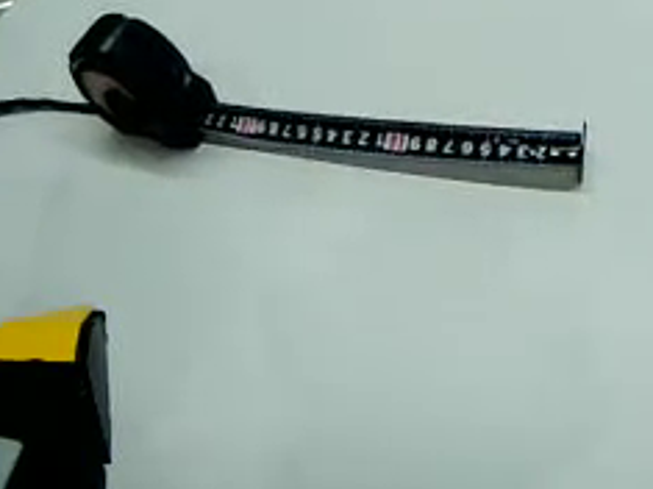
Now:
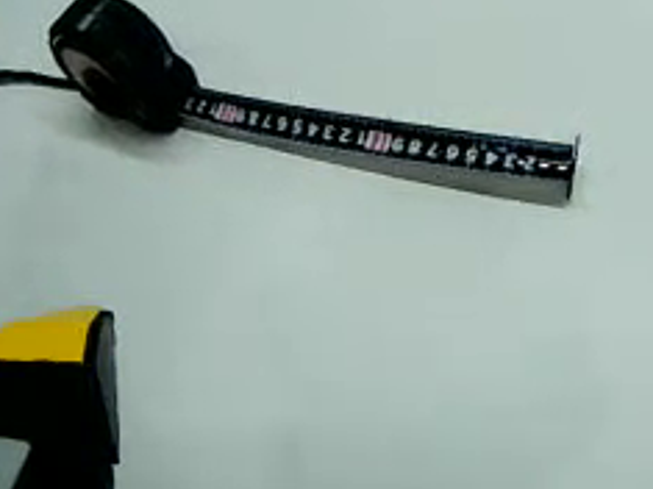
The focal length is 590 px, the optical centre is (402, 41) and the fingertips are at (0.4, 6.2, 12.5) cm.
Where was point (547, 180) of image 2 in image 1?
[559, 167]
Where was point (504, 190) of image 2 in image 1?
[517, 180]
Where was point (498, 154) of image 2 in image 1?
[511, 146]
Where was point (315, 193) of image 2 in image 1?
[333, 196]
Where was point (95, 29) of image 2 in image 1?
[116, 50]
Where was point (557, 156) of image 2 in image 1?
[566, 144]
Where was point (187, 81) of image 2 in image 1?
[206, 98]
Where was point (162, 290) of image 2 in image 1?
[178, 298]
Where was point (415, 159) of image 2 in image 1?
[432, 157]
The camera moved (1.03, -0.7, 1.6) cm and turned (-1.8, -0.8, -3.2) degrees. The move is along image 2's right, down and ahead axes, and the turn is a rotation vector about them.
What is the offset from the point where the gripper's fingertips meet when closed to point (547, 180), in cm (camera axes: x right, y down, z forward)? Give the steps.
In image 1: (559, 167)
Lens distortion: small
Corrected for the turn = (559, 167) rotated by (1.8, 0.8, 3.2) degrees = (560, 157)
Shift in y = 157 - 180 = -23 px
Pixels from centre = 157 - 41 = 116 px
Depth = (focal length * move down - pixels from centre * move ahead) / shift = (590 * (-0.7) - 116 * 1.6) / (-23) = (-413 - 185.6) / (-23) = -598.6 / (-23) = 26.0 cm
Right of the camera: about 6.6 cm
Down from the camera: about 6.4 cm
From the fingertips = (right, down, depth) - fingertips = (6.6, 6.4, 26.0) - (0.4, 6.2, 12.5) = (6.2, 0.2, 13.5) cm
If I closed now, would that point be between the fingertips? no
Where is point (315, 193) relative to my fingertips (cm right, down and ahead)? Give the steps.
In image 1: (333, 196)
Lens distortion: small
Corrected for the turn = (333, 196) rotated by (1.8, 0.8, 3.2) degrees = (334, 172)
Shift in y = 172 - 193 = -21 px
Pixels from centre = 172 - 41 = 131 px
Depth = (focal length * move down - pixels from centre * move ahead) / shift = (590 * (-0.7) - 131 * 1.6) / (-21) = (-413 - 209.6) / (-21) = -622.6 / (-21) = 29.6 cm
Right of the camera: about -4.5 cm
Down from the camera: about 7.9 cm
From the fingertips = (right, down, depth) - fingertips = (-4.5, 7.9, 29.6) - (0.4, 6.2, 12.5) = (-4.9, 1.7, 17.1) cm
If I closed now, would that point be between the fingertips? no
